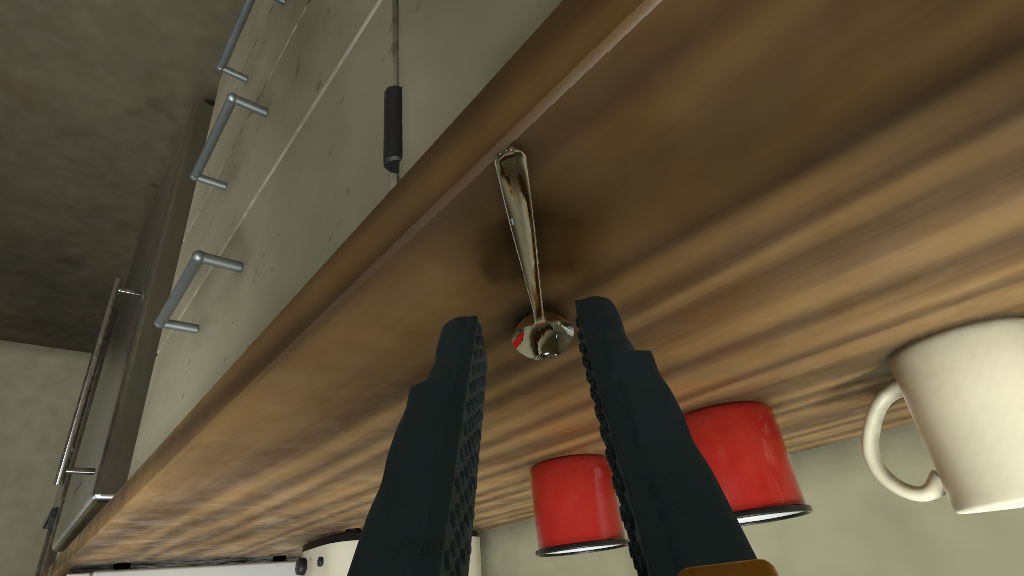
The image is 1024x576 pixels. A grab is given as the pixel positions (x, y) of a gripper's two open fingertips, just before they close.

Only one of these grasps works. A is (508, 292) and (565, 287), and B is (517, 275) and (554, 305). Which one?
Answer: A

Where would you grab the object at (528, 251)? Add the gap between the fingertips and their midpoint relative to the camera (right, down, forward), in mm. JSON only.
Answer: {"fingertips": [[491, 271], [565, 261]], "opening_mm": 28, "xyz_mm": [6, -8, 206]}

